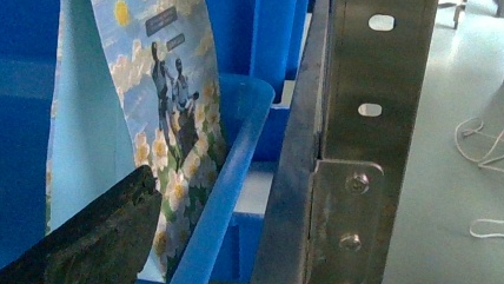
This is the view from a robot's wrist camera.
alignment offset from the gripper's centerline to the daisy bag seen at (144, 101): 8.6 cm to the left, 4.4 cm down.
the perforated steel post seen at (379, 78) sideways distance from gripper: 2.2 cm to the right.
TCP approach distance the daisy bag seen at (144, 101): 9.7 cm.
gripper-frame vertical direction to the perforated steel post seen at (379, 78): Down.
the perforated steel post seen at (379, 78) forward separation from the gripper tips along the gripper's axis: 12.9 cm.
